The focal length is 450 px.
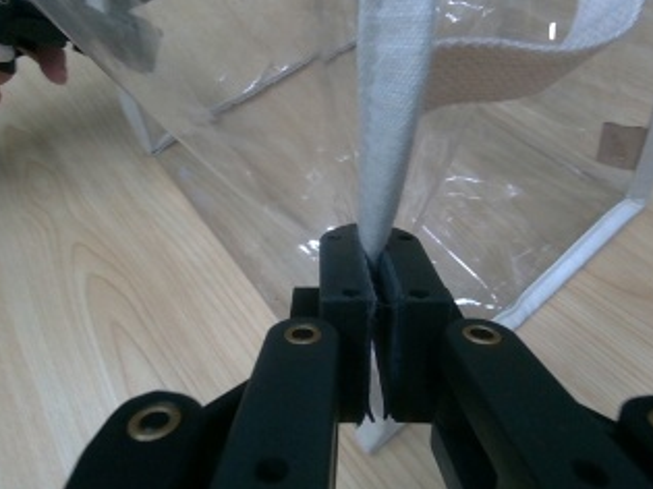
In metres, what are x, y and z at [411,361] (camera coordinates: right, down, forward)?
(0.015, 0.021, 0.082)

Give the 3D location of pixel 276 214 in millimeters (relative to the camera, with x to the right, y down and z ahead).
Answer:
(-30, -18, 274)

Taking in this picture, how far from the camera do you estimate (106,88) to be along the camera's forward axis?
365 millimetres

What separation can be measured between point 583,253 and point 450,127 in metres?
0.116

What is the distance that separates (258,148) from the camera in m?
0.311

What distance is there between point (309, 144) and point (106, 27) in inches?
5.38

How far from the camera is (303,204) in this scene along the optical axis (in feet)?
0.916

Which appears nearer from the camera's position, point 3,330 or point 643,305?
point 643,305

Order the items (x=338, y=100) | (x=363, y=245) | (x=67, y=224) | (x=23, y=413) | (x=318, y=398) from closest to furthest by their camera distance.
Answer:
(x=318, y=398)
(x=363, y=245)
(x=23, y=413)
(x=67, y=224)
(x=338, y=100)

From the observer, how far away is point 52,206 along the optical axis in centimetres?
29.5

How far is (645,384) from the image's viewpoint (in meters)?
0.201

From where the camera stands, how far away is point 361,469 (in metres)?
0.191

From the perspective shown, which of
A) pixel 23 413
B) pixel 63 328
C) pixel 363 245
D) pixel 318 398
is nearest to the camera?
pixel 318 398

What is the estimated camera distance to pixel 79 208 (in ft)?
0.956

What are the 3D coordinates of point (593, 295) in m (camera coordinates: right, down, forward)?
(0.135, 0.026, 0.227)

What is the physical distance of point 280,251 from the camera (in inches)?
10.17

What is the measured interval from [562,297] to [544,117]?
13.6 cm

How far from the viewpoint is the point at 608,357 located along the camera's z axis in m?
0.209

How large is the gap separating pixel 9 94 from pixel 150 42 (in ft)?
0.726

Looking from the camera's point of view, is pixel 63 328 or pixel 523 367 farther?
pixel 63 328

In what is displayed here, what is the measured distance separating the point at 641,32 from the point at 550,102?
113mm

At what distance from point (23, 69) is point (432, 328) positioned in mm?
458

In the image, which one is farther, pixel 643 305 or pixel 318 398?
pixel 643 305
